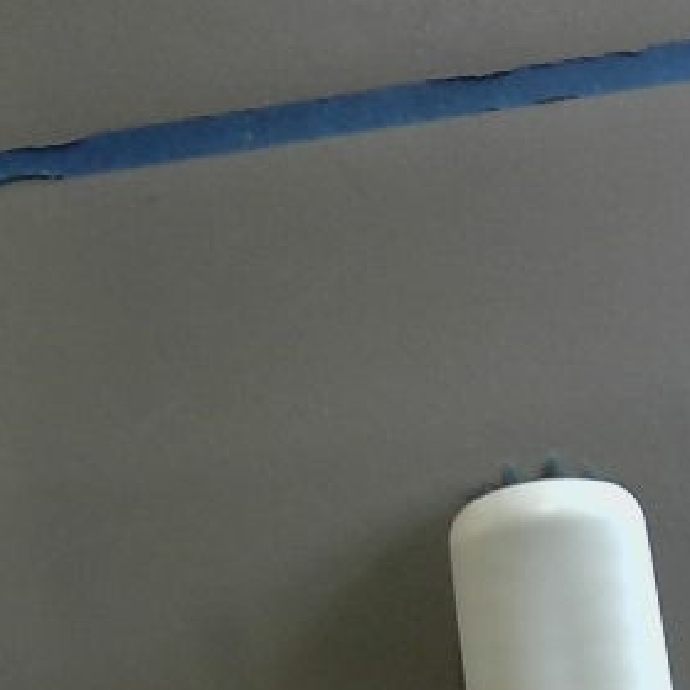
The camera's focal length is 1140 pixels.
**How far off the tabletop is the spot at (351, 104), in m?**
It's 0.000 m up.

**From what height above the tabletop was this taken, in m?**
The camera is at 0.280 m.

